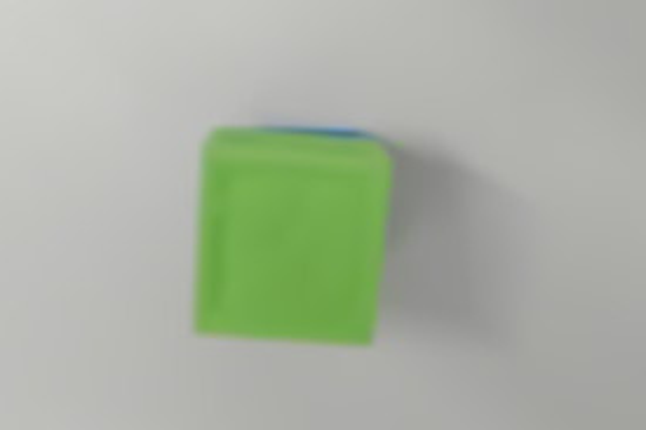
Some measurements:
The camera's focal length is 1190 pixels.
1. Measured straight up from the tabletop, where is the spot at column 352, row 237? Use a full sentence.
Measured up from the tabletop, the spot at column 352, row 237 is at 10.2 centimetres.
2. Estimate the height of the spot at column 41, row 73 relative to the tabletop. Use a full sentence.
Measured up from the tabletop, the spot at column 41, row 73 is at 0.0 centimetres.
